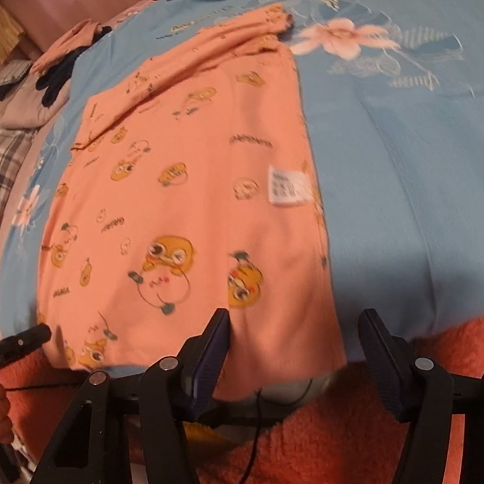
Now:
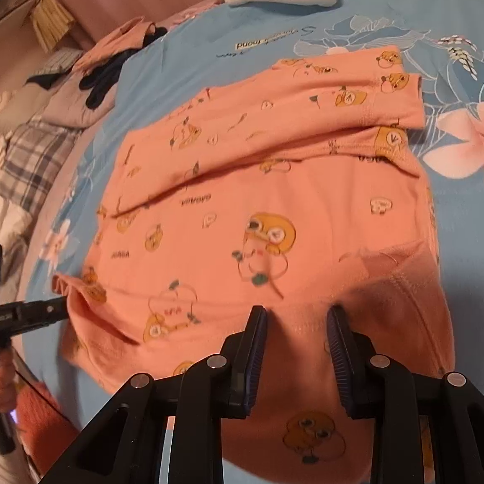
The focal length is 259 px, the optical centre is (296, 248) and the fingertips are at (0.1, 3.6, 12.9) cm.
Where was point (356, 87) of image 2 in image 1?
[249, 27]
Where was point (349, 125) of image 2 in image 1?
[241, 41]
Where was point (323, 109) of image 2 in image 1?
[227, 39]
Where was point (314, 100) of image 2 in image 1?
[223, 38]
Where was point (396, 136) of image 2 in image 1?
[269, 37]
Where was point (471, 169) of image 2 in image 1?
[313, 47]
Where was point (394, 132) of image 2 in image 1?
[268, 36]
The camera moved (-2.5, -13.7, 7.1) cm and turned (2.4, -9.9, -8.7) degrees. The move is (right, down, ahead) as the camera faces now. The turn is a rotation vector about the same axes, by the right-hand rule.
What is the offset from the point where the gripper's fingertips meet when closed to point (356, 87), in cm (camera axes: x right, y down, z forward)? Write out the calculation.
Match in image 1: (249, 27)
Lens distortion: too large to triangulate
Estimated depth ≈ 18.0 cm
Right of the camera ≈ 5.0 cm
Down from the camera ≈ -13.3 cm
From the fingertips = (right, down, depth) - fingertips = (5.0, -13.3, 18.0) - (0.1, 3.6, 12.9) = (4.9, -16.9, 5.1) cm
Would closing now pinch that exact spot? no
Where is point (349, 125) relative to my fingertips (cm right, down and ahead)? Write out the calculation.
Match in image 1: (241, 41)
Lens distortion: too large to triangulate
Estimated depth ≈ 15.8 cm
Right of the camera ≈ 3.6 cm
Down from the camera ≈ -8.3 cm
From the fingertips = (right, down, depth) - fingertips = (3.6, -8.3, 15.8) - (0.1, 3.6, 12.9) = (3.5, -11.9, 2.9) cm
Would closing now pinch that exact spot? no
